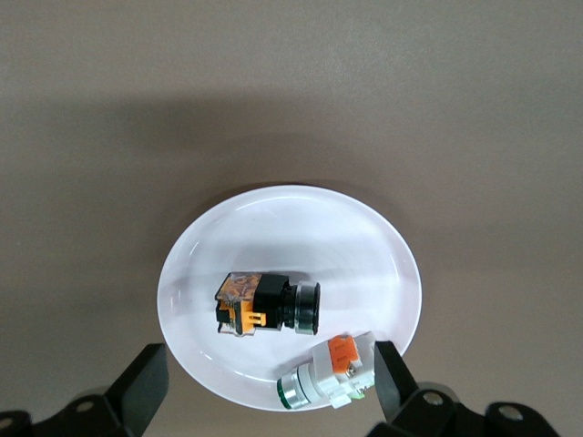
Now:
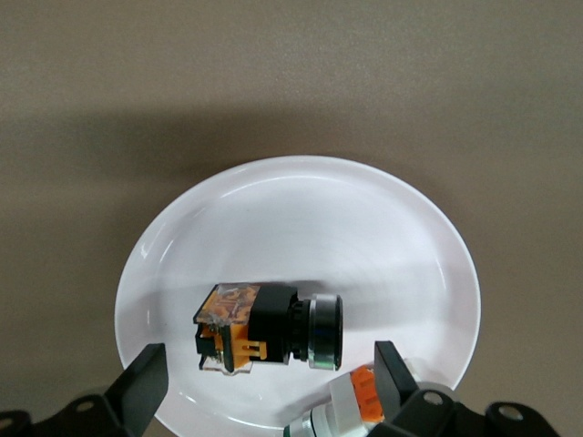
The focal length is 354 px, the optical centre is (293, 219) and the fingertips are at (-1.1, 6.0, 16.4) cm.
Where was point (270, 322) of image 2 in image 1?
[268, 300]
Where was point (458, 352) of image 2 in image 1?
[407, 326]
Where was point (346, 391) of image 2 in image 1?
[324, 354]
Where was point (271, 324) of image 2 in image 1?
[269, 301]
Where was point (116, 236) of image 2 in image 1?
[156, 236]
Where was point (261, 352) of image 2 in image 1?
[262, 321]
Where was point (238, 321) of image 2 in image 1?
[246, 299]
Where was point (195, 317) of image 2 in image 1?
[216, 295]
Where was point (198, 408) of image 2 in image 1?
[213, 364]
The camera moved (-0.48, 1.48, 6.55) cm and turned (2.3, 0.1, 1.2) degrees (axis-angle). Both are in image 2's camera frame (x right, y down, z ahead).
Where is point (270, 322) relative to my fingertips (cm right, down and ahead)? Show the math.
Same point in image 1: (268, 300)
Lens distortion: small
With the camera's turn undone = (268, 300) rotated by (-2.3, -0.1, -1.2) degrees = (269, 316)
Shift in y = 316 - 322 = -6 px, too small to triangulate
Depth by eye: about 15.6 cm
Right of the camera = (x - centre x) * depth / focal length = (270 - 293) * 15.6 / 354 = -1.0 cm
Down from the camera = (y - centre y) * depth / focal length = (322 - 219) * 15.6 / 354 = 4.5 cm
Offset = (right, down, depth) - fingertips = (-1.0, 4.5, 15.6) - (-1.1, 6.0, 16.4) = (0.1, -1.5, -0.8) cm
Would the fingertips close on that exact spot? maybe
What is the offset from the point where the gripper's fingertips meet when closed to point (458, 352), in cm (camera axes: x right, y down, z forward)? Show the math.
Same point in image 1: (407, 326)
Lens distortion: small
With the camera's turn undone = (407, 326) rotated by (-2.3, -0.1, -1.2) degrees = (410, 339)
Shift in x = 410 - 458 = -48 px
Pixels from centre = 410 - 293 = 117 px
Depth = (focal length * move right - pixels from centre * move ahead) / shift = (354 * (-0.48) - 117 * 6.55) / (-48) = (-169.92 - 766.35) / (-48) = -936.27 / (-48) = 19.5 cm
Right of the camera = (x - centre x) * depth / focal length = (458 - 293) * 19.5 / 354 = 9.1 cm
Down from the camera = (y - centre y) * depth / focal length = (352 - 219) * 19.5 / 354 = 7.3 cm
Offset = (right, down, depth) - fingertips = (9.1, 7.3, 19.5) - (-1.1, 6.0, 16.4) = (10.2, 1.3, 3.1) cm
Would the fingertips close on that exact spot? no
